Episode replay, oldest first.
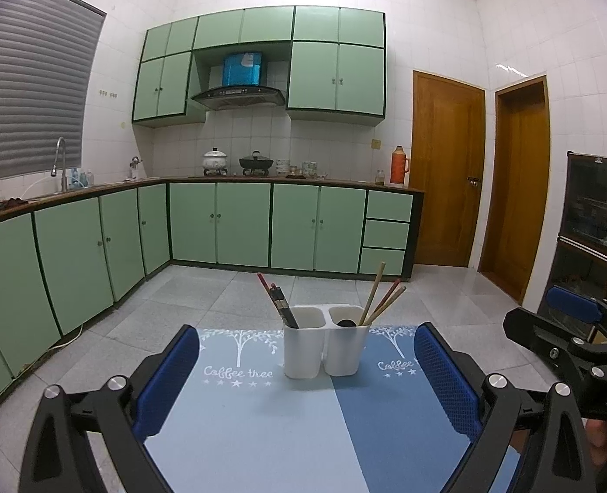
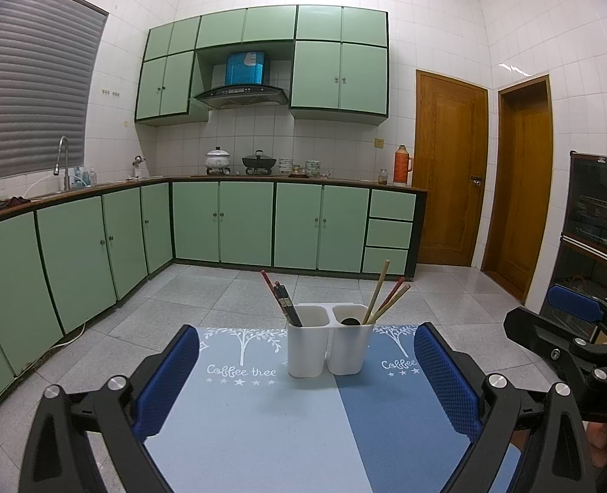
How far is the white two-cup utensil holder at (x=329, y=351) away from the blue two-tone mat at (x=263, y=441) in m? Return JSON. {"estimate_m": 0.20}
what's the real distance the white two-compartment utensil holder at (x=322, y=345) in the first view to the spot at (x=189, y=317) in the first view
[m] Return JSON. {"estimate_m": 1.32}
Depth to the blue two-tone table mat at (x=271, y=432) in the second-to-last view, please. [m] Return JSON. {"estimate_m": 0.33}
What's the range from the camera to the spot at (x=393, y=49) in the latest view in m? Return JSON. {"estimate_m": 2.06}
